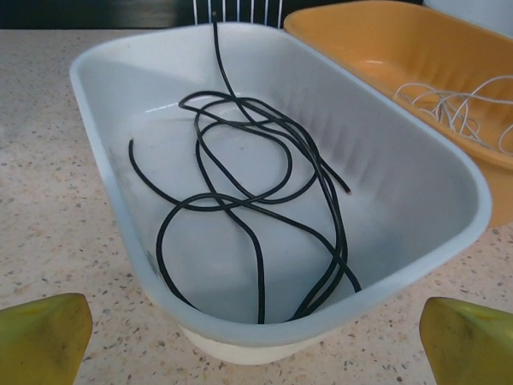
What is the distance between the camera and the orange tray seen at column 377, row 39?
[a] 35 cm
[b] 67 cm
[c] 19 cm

a

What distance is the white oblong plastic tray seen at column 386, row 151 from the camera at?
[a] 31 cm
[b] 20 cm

b

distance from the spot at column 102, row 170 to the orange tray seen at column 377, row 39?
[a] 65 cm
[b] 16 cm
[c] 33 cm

c

